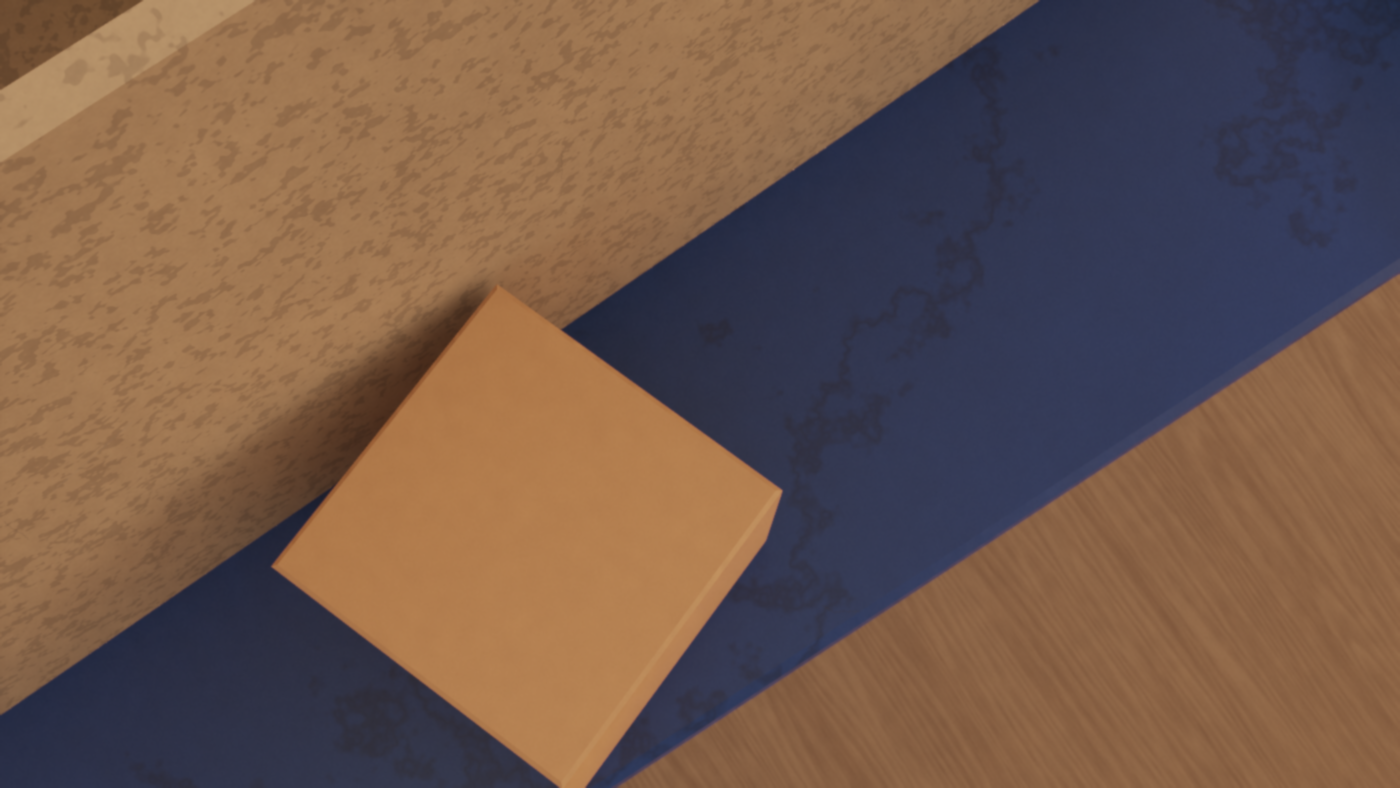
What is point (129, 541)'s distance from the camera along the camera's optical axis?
0.280 meters

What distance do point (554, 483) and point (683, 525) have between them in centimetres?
2.2

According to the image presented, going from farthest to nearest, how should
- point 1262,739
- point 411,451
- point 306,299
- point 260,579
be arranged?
1. point 1262,739
2. point 260,579
3. point 411,451
4. point 306,299

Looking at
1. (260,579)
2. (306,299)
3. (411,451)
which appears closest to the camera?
(306,299)

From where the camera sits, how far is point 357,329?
0.263m

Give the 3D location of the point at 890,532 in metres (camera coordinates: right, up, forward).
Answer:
(0.037, -0.027, 0.327)

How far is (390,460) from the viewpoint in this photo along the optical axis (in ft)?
0.889

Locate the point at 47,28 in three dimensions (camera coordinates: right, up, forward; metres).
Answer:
(-0.133, 0.074, 0.346)

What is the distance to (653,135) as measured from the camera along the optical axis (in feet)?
0.897

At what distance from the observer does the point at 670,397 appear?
0.333 metres

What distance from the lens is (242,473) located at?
0.943 ft

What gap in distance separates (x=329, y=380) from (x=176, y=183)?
0.294 feet

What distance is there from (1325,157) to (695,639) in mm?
161

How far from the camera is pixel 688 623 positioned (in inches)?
10.85

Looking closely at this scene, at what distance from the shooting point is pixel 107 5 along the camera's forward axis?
347 millimetres

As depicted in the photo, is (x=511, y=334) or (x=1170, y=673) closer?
(x=511, y=334)

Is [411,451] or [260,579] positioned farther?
[260,579]

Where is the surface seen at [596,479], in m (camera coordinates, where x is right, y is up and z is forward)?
(-0.016, -0.014, 0.270)

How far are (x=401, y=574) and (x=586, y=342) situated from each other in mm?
82

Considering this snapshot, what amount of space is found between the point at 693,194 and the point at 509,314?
54 millimetres

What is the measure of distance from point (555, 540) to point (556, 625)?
0.044 ft

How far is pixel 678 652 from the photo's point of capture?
305mm

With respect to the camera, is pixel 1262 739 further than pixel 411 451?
Yes
